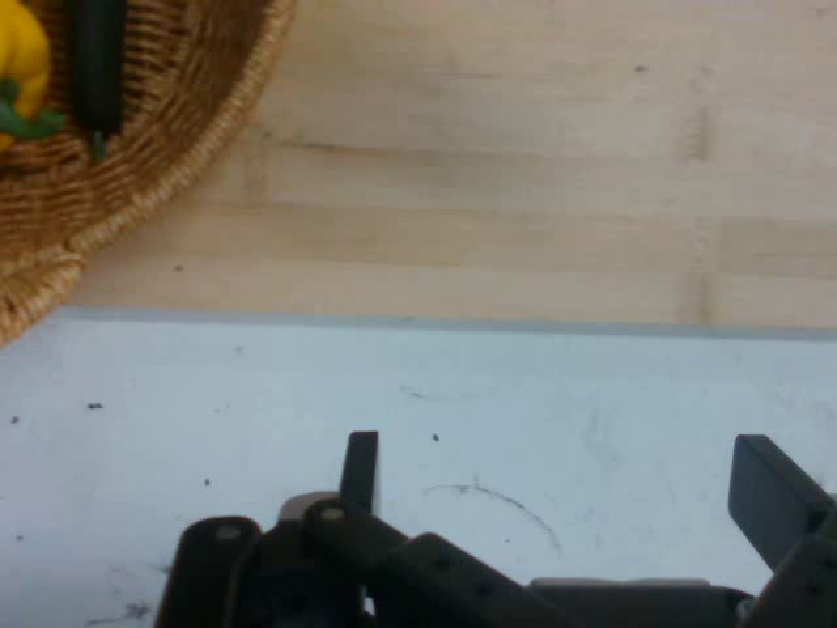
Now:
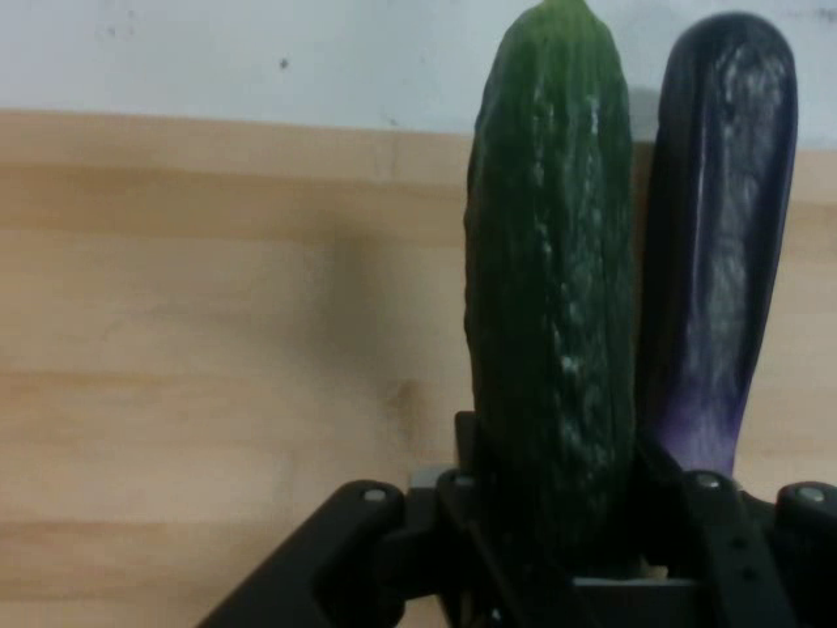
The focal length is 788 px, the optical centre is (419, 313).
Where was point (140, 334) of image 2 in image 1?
out of view
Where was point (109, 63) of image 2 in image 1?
out of view
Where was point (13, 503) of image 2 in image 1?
out of view
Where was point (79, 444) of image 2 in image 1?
out of view
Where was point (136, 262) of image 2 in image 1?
out of view
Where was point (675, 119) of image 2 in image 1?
out of view
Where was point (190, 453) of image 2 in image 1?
out of view
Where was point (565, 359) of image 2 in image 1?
out of view
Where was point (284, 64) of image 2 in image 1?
out of view
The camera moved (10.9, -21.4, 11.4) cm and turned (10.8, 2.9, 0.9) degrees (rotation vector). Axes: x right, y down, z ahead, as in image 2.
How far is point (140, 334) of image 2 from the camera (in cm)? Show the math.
In image 1: out of view, so can't triangulate
Estimated depth ≈ 27.1 cm
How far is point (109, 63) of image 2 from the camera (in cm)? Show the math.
In image 1: out of view, so can't triangulate
Estimated depth ≈ 30.2 cm
